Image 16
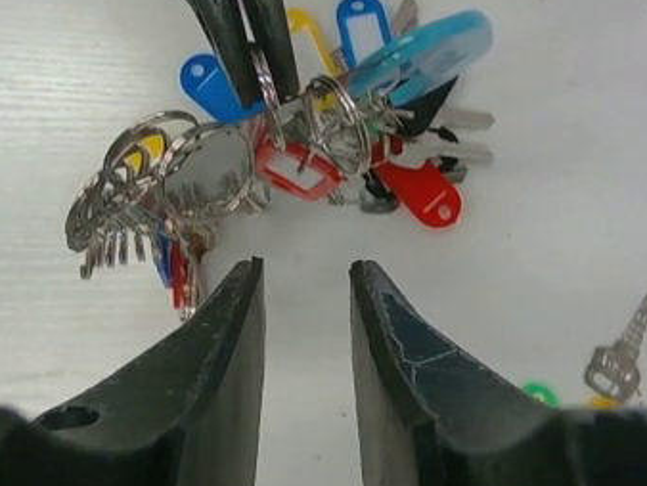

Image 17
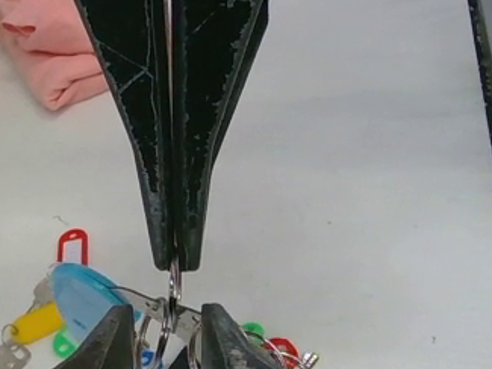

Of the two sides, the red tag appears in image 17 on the left.
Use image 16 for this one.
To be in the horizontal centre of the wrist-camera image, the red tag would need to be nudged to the left.
